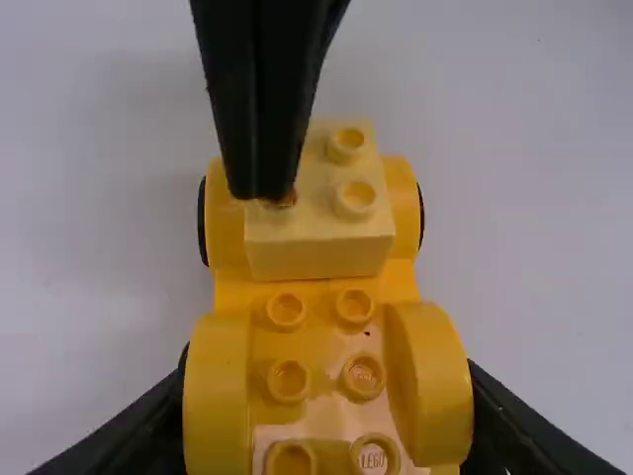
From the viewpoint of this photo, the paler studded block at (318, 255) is 3 in away.
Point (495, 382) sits 3 in from the camera.
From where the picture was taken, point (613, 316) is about 5 in away.
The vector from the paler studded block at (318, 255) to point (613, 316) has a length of 4 in.
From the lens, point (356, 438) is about 3 in away.
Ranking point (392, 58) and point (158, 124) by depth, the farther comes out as point (392, 58).
